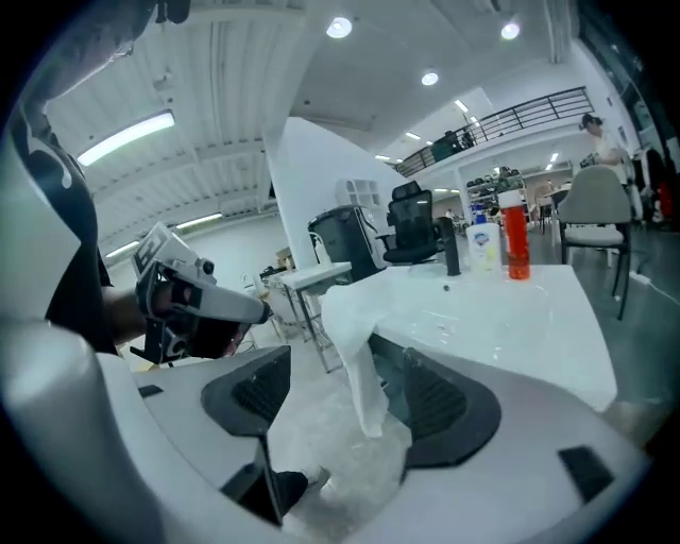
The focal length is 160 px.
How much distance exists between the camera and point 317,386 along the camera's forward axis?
1074 mm

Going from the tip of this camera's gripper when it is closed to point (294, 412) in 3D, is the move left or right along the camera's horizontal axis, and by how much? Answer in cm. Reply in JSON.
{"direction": "left", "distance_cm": 32.0}

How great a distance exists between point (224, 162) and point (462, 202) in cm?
661.6

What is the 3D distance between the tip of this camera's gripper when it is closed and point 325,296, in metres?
0.353

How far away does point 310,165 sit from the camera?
257.3 cm

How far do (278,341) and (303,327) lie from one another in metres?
0.427

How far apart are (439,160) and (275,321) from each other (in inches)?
269.58

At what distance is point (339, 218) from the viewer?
1618 mm

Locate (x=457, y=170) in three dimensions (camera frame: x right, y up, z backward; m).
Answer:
(3.933, 3.442, -4.266)

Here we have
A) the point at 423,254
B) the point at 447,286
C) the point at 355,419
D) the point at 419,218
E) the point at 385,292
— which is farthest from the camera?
the point at 419,218

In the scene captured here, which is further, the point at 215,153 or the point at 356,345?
the point at 215,153

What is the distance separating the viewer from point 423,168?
17.194 feet

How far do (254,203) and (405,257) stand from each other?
4243 mm

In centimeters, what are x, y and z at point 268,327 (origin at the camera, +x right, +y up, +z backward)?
(-122.9, -94.4, -241.7)

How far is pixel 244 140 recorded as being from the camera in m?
1.774

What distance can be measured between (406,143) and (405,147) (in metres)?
0.138

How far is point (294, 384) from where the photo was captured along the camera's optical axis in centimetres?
114.0

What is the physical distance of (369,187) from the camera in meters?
3.254

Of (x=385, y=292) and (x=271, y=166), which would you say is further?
(x=271, y=166)

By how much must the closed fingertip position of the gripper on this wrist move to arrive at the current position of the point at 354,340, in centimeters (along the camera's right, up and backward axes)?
(3.2, -10.2, -23.0)

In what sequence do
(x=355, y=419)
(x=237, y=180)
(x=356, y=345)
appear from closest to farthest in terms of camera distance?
(x=356, y=345)
(x=355, y=419)
(x=237, y=180)

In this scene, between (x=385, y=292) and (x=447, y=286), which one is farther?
(x=385, y=292)

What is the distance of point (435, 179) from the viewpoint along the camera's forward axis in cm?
504.3

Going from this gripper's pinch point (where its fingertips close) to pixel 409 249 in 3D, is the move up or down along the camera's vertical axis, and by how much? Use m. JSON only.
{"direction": "up", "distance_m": 0.279}

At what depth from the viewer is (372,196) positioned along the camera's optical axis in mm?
3299

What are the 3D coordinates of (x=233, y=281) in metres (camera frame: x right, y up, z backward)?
(-3.122, -0.297, -4.036)

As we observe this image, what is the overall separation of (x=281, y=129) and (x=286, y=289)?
6.702 feet
